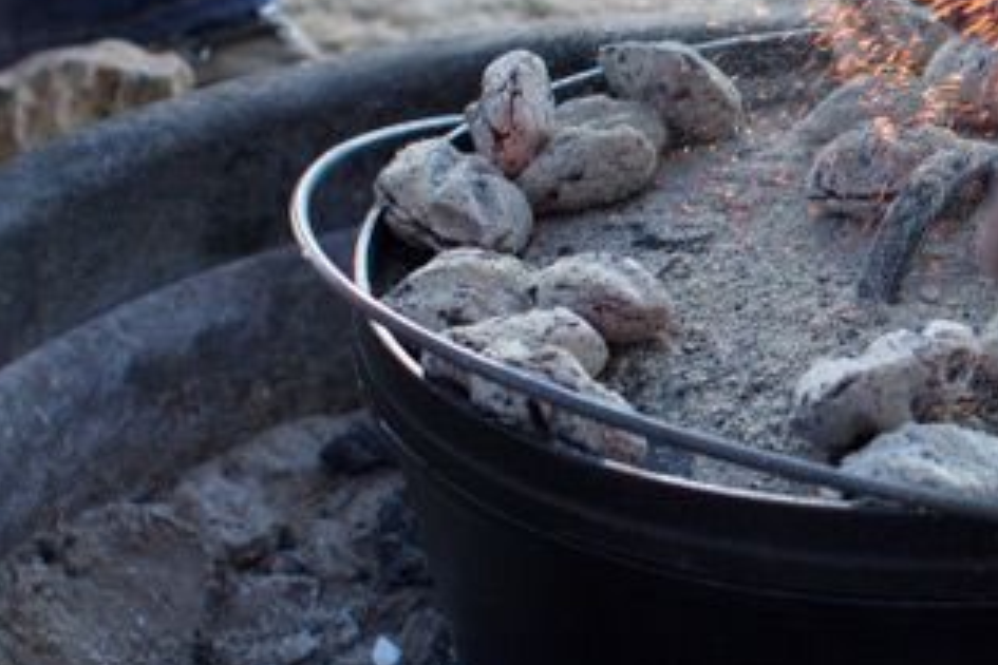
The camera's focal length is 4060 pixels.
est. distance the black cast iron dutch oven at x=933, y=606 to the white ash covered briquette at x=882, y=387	0.07 m
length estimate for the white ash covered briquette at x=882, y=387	0.05 m
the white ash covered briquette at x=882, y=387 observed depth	1.09 m
